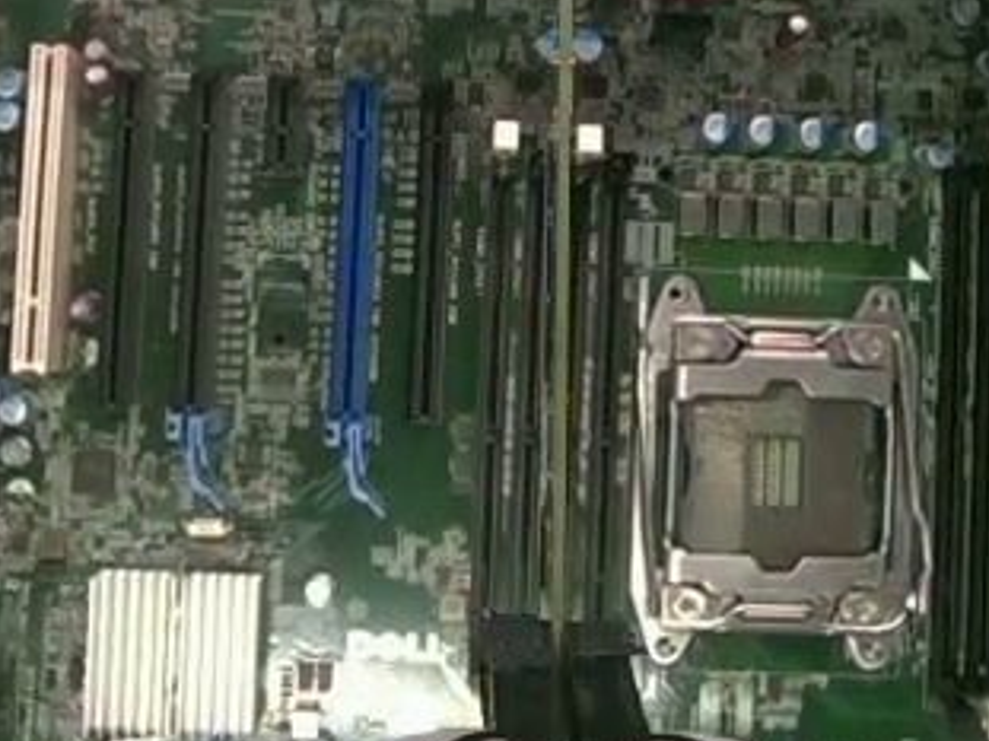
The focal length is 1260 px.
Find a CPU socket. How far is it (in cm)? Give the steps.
Pixel: (774, 469)
Opposite edges: (779, 319), (779, 631)
Span in the image = 631 - 319 = 312 px
True span: about 8.3 cm
Depth = focal length * true span / span in the image = 1260 * 8.3 / 312 = 33.5 cm
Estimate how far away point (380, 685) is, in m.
0.33
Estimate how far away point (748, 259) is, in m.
0.34
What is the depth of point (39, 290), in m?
0.32
